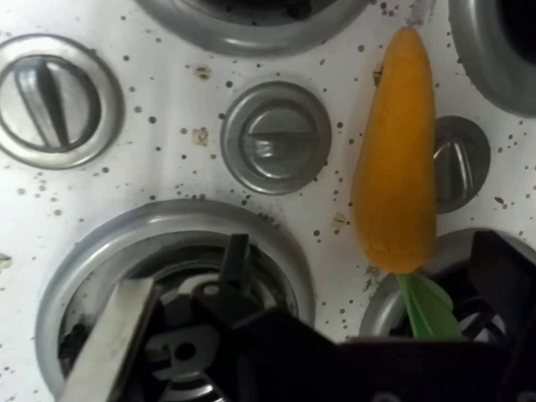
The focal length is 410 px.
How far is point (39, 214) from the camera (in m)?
0.19
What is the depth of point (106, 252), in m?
0.19
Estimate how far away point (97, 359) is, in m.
0.08
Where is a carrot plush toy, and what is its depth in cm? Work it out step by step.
Position in the image: (399, 156)
Edges: (352, 191), (434, 182)
Apparent size = √((434 - 352)² + (191 - 182)²) = 82 px
Physical size ≈ 4.2 cm
Distance = focal length × physical size / apparent size = 410 × 4.2 / 82 = 21.0 cm
